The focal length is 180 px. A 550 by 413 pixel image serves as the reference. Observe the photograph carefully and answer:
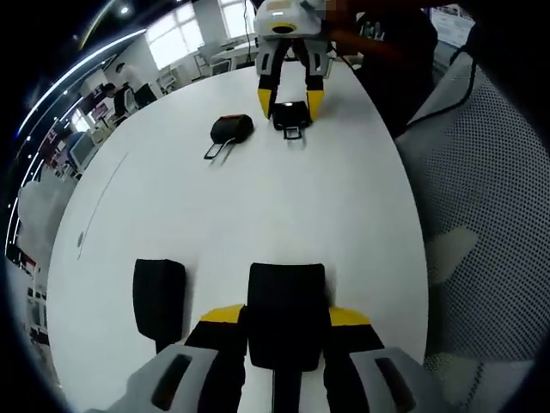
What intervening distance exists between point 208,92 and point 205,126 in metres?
0.232

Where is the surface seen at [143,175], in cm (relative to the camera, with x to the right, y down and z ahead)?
(-24.0, -7.4, 23.8)

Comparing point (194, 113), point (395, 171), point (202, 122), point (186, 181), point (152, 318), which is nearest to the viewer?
point (152, 318)

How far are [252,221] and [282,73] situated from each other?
1.443 feet

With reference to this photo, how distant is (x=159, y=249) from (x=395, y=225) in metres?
0.242

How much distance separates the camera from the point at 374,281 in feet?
0.415

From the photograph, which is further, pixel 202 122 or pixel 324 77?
pixel 202 122

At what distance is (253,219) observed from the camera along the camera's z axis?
16.7cm

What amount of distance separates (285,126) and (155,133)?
333 mm

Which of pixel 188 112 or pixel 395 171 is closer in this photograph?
pixel 395 171

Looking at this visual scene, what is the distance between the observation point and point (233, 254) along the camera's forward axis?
0.505 feet

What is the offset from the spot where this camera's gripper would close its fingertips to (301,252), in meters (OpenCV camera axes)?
(0.010, -0.031, 0.031)

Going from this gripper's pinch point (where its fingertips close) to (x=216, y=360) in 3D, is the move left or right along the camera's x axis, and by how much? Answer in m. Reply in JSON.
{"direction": "left", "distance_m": 0.029}

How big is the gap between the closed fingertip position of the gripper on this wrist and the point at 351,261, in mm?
60

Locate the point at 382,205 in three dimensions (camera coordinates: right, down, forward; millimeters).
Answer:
(94, -13, 156)

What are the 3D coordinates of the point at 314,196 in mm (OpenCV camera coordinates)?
(29, -21, 170)

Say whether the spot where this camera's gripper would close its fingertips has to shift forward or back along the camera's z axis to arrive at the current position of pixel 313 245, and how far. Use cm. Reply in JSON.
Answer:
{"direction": "forward", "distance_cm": 3.3}

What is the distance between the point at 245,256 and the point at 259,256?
1.2 cm

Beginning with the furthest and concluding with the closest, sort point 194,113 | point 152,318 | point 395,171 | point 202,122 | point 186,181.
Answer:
point 194,113, point 202,122, point 186,181, point 395,171, point 152,318

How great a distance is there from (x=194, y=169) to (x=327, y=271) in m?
0.204

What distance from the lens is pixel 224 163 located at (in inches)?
8.30

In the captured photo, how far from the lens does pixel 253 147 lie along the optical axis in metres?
0.218

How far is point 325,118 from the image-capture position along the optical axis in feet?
0.763

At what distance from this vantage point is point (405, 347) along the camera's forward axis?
0.095m

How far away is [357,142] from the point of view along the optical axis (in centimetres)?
20.0

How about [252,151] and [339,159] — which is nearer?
[339,159]

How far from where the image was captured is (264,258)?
14.9 centimetres
